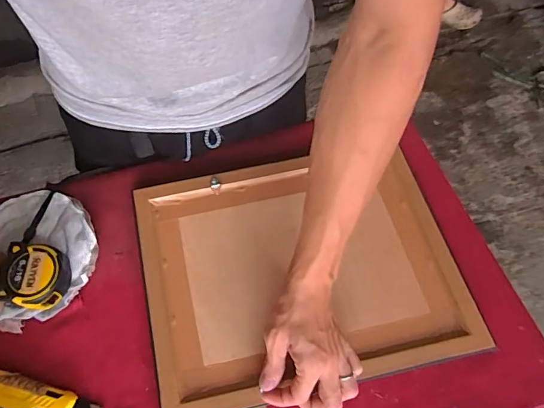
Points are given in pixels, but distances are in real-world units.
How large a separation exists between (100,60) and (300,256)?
0.792ft

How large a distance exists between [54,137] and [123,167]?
1193mm

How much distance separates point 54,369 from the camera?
0.420 metres

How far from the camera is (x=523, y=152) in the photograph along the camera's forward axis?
1.600 m

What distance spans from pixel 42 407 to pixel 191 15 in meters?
0.389

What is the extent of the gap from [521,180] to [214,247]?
56.01 inches

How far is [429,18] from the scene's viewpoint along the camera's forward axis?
0.950ft

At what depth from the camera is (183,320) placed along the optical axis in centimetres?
44.6

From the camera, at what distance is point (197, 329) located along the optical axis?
0.442 metres

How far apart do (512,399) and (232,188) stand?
14.65 inches

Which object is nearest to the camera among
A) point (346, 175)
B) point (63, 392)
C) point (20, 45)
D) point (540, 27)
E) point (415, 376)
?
point (346, 175)

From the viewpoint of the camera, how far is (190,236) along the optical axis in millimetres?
493

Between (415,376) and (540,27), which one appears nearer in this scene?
(415,376)

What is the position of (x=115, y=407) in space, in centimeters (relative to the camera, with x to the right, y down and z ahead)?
(-16.2, 20.9, 40.9)

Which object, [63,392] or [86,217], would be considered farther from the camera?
[86,217]

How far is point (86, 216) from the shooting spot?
0.486m

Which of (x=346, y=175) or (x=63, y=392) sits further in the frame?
(x=63, y=392)

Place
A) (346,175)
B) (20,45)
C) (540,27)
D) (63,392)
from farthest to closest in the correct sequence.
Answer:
(540,27)
(20,45)
(63,392)
(346,175)

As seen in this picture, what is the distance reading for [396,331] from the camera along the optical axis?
458 mm

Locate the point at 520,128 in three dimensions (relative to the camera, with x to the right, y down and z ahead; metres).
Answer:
(0.928, -0.281, 1.649)

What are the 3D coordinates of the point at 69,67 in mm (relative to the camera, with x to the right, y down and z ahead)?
(-189, -127, 373)

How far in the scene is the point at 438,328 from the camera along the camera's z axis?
45.8 centimetres

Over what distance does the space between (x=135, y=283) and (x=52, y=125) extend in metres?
1.482
